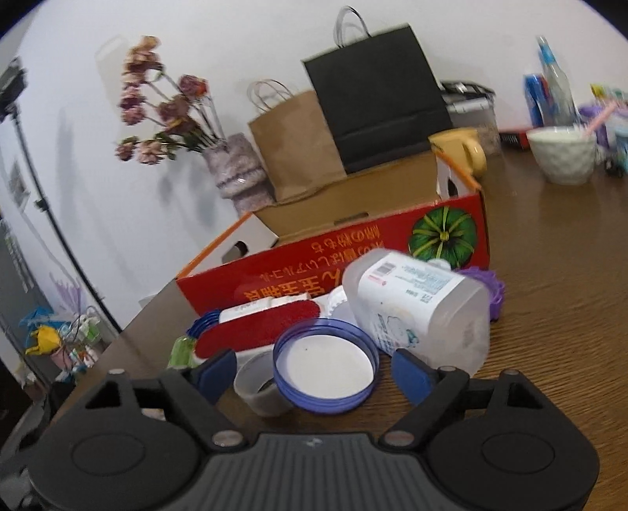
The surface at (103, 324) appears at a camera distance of 154 centimeters.
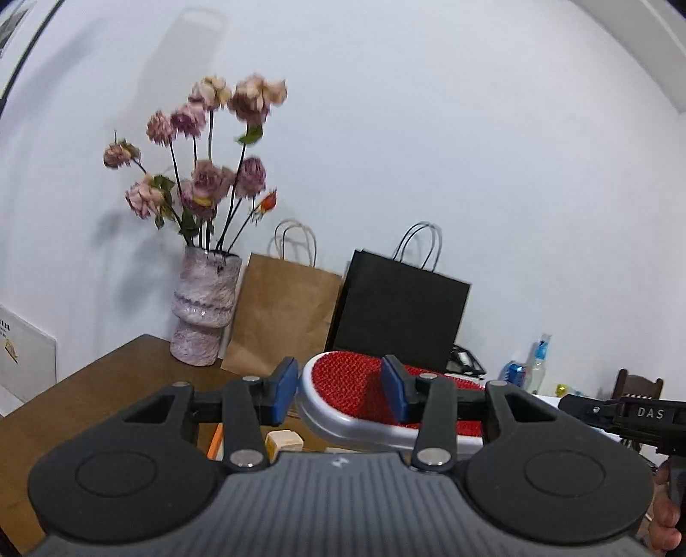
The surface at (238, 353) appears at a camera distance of 66 centimeters.
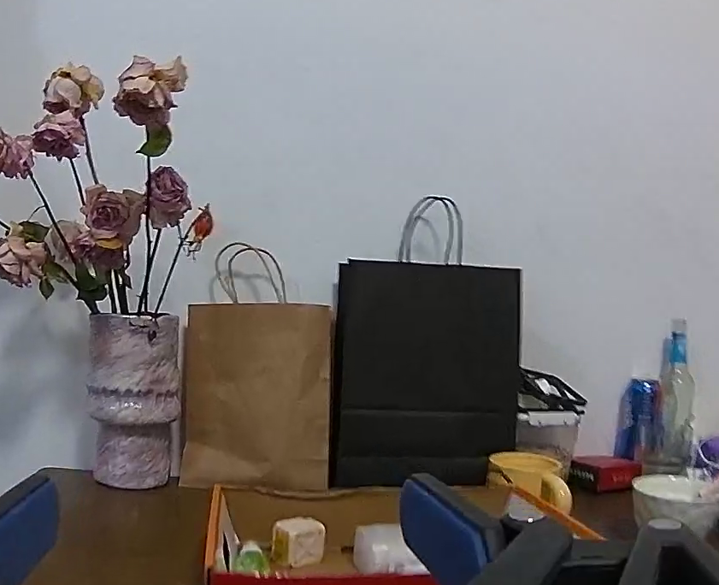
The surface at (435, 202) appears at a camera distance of 99 centimeters.
